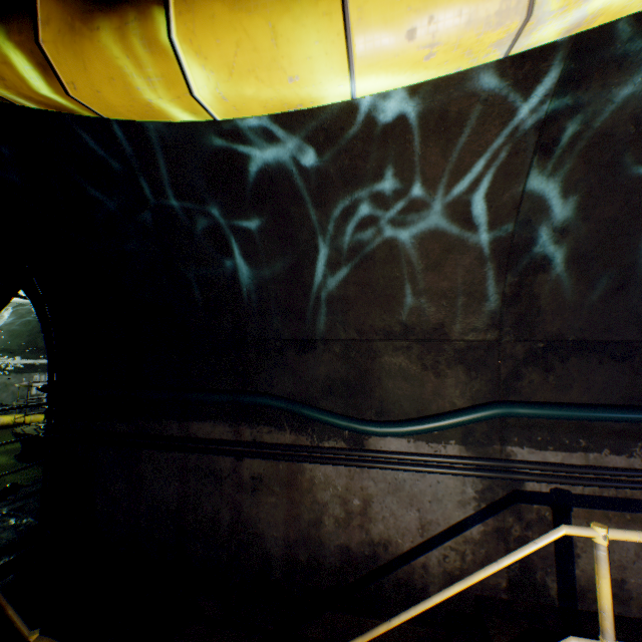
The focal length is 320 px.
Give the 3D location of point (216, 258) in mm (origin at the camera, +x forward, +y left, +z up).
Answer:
(3197, 1044, 624)

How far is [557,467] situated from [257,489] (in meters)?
2.80

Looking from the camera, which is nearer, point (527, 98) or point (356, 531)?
point (527, 98)

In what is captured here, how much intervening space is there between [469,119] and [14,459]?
12687mm

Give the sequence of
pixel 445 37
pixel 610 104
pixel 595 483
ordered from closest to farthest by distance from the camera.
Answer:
pixel 445 37 < pixel 610 104 < pixel 595 483

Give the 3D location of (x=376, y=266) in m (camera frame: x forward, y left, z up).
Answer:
(2.96, -0.51, 0.50)

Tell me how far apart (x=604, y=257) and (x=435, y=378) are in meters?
1.67

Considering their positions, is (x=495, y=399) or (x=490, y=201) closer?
(x=490, y=201)

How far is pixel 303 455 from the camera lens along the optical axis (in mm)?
3207

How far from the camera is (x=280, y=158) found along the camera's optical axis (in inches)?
98.1

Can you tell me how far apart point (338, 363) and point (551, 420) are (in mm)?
1972

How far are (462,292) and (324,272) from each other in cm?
128

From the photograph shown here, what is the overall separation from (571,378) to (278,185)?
3.05 m

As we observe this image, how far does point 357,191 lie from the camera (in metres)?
2.61

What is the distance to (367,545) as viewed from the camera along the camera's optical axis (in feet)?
10.1

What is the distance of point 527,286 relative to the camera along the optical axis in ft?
9.16

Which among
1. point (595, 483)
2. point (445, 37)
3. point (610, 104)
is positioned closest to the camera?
point (445, 37)

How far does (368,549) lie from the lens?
3068mm

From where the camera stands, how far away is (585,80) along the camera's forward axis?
190 centimetres

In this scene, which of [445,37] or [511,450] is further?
[511,450]

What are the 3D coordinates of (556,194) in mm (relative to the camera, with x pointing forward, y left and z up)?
(2408, -1765, 952)

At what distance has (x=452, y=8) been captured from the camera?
2.85ft

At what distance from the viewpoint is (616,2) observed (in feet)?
3.04
